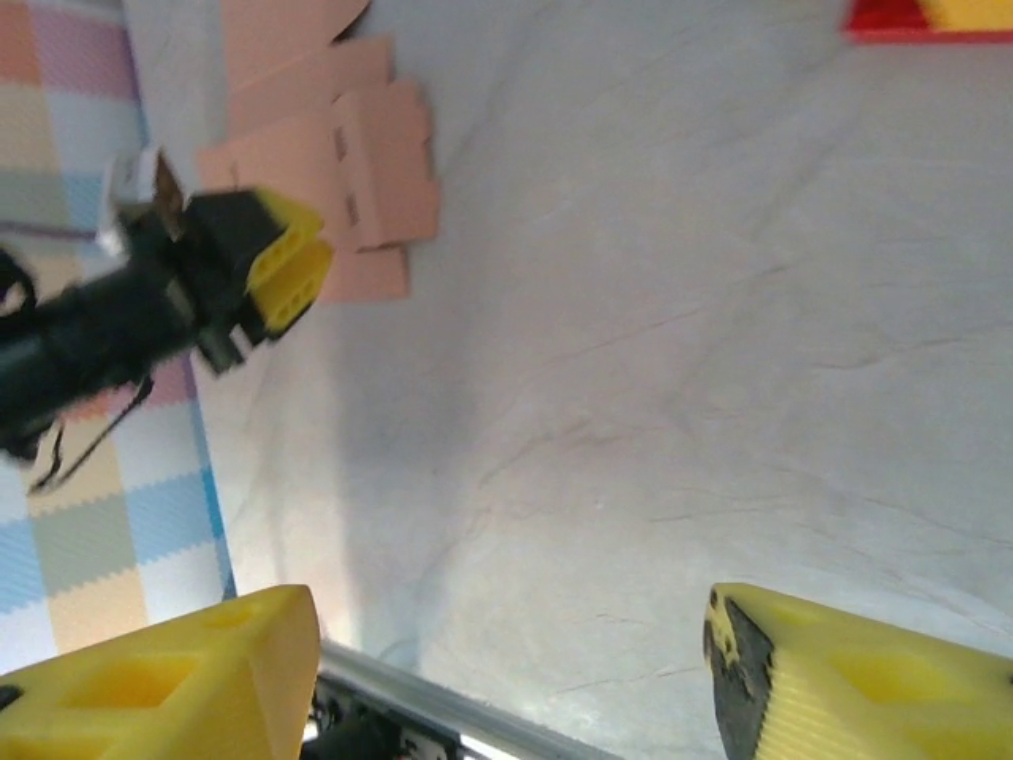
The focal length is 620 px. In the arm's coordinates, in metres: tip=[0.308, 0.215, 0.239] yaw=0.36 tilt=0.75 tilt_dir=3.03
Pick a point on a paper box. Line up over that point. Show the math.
Paper box: pixel (341, 151)
Going straight down, the gripper lands at: (848, 400)
Error right in the picture ≈ -0.328 m
Error up in the picture ≈ 0.150 m
Picture right, in the arm's axes = (cos(yaw), sin(yaw)) = (cos(0.36), sin(0.36)) = (0.936, 0.352)
Picture up, in the arm's axes = (-sin(yaw), cos(yaw)) = (-0.352, 0.936)
Move = error right * picture right + error up * picture up = -0.328 * (0.936, 0.352) + 0.150 * (-0.352, 0.936) = (-0.360, 0.025) m
New position = tip + move = (0.308, 0.215) + (-0.360, 0.025) = (-0.052, 0.240) m
Distance to move = sqrt((-0.360)^2 + 0.025^2) = 0.361 m
Lined up to begin with (within 0.02 m)? 0.361 >= 0.02, so no
